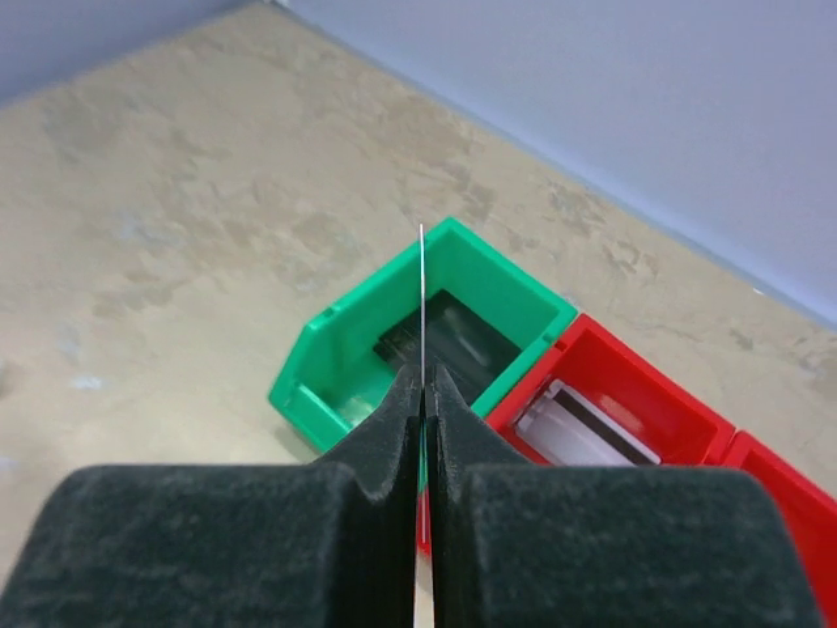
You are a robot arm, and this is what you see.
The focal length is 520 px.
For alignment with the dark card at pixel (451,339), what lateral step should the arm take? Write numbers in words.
Right: two centimetres.

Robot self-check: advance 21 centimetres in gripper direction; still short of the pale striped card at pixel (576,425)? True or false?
False.

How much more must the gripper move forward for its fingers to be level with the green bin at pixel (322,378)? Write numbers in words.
Twelve centimetres.

